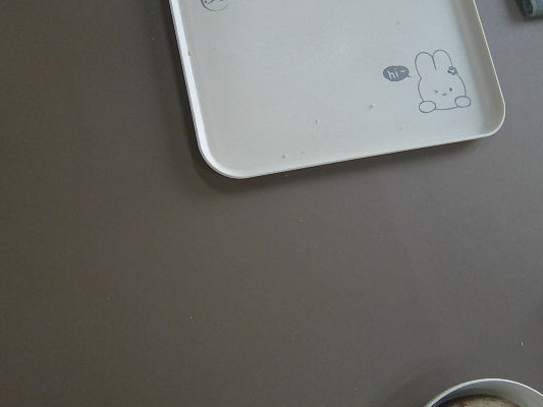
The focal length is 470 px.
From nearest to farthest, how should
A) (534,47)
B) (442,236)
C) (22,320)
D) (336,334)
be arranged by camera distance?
(22,320), (336,334), (442,236), (534,47)

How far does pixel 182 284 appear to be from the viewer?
1.252ft

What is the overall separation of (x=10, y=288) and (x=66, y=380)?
7.9cm

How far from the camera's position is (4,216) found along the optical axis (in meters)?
0.363

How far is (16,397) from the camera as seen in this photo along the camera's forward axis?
344 millimetres

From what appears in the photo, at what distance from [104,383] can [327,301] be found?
0.185m

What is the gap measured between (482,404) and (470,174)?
0.208 meters

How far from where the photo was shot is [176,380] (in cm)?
36.8

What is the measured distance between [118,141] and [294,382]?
0.796 feet

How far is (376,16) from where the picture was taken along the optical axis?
0.465 metres

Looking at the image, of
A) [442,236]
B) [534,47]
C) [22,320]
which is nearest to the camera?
[22,320]

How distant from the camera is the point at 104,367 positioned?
1.178ft

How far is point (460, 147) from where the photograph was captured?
1.511 ft

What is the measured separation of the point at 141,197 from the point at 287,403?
0.203 m

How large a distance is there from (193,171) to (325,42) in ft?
0.588

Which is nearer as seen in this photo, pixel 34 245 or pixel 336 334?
pixel 34 245

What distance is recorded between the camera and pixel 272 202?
1.342ft

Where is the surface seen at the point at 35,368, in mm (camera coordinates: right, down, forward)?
(-171, 120, 349)

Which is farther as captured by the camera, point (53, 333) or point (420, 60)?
point (420, 60)

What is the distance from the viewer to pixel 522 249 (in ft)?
1.492

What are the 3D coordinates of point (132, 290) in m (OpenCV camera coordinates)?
(-0.107, 0.068, 0.373)

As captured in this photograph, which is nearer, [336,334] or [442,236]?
[336,334]

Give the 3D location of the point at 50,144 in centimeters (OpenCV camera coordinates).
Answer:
(-17.4, -4.6, 37.9)
